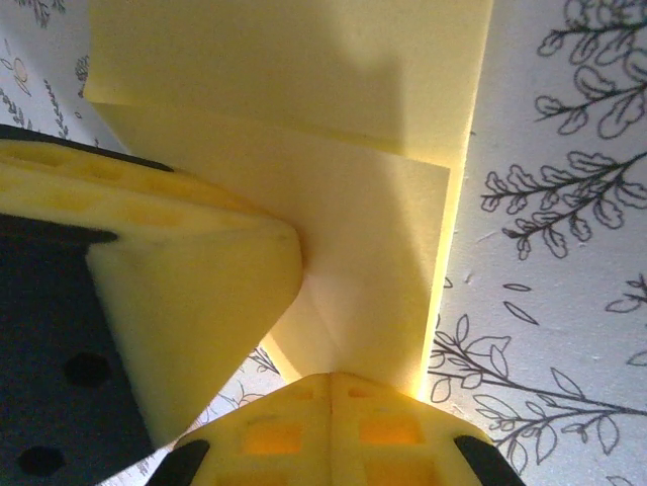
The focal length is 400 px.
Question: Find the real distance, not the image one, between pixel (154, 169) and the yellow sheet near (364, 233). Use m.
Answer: 0.052 metres

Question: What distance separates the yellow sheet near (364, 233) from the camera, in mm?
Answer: 73 millimetres

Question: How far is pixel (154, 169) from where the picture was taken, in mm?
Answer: 90 millimetres

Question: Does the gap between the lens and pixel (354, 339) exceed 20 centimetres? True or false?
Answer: False

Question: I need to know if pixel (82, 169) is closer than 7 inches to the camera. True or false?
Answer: True

